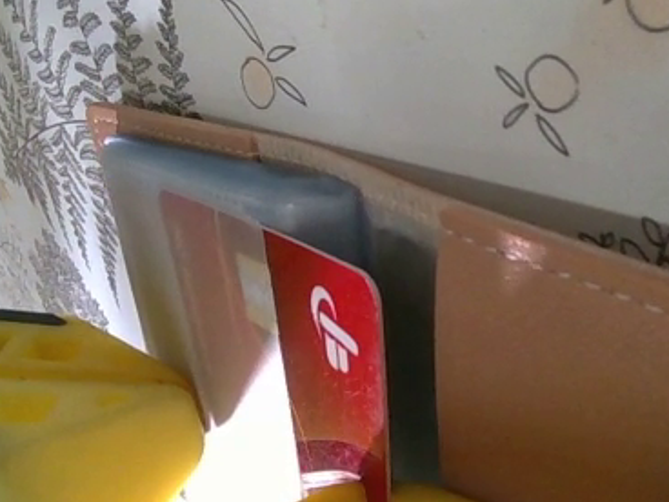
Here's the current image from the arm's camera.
Question: Distance of the spot at pixel 639,331 from the lens?
Answer: 5.9 cm

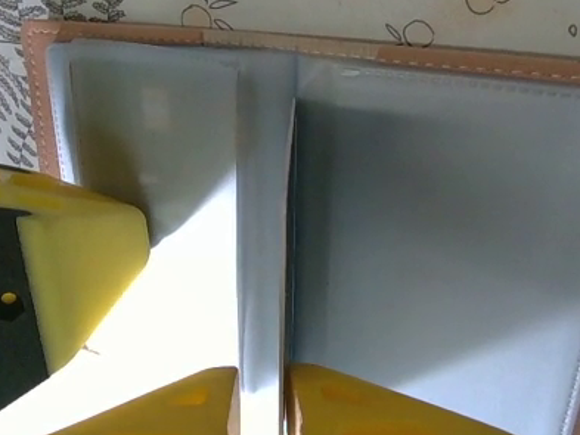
Question: Distance of the spot at pixel 512,59 from the lens?
Answer: 10.5 cm

